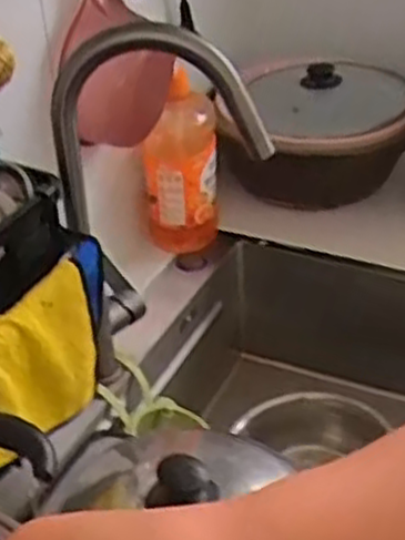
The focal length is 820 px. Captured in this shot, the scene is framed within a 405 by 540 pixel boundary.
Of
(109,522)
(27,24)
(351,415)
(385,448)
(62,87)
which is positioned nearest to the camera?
(109,522)

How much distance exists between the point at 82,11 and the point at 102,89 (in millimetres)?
80

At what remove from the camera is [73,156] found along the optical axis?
797 millimetres

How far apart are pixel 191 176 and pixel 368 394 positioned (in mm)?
401

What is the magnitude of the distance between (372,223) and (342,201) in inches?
2.16

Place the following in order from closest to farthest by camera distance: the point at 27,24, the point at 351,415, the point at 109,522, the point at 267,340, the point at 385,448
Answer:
the point at 109,522 < the point at 385,448 < the point at 27,24 < the point at 351,415 < the point at 267,340

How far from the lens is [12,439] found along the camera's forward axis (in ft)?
1.750

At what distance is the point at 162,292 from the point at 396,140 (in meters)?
0.380

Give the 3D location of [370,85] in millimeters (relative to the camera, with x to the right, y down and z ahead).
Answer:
(241, -262, 1204)

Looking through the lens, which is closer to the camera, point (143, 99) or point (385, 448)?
point (385, 448)

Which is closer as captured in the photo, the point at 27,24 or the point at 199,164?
the point at 27,24

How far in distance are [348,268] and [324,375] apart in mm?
189

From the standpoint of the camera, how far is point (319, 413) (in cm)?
106.4

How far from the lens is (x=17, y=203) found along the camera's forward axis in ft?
2.446

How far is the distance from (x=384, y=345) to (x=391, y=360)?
33mm

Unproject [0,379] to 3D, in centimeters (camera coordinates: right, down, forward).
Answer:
(-15.1, 8.3, 62.1)

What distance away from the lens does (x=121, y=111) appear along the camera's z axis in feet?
3.120

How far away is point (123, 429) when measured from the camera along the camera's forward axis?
2.953ft

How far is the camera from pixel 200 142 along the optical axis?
108.8cm

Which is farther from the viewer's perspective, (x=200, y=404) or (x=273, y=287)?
(x=200, y=404)

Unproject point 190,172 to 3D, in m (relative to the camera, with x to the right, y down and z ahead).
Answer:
(-0.015, -0.123, 1.077)

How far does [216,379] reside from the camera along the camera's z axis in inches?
49.58

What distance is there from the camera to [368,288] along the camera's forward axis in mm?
1083
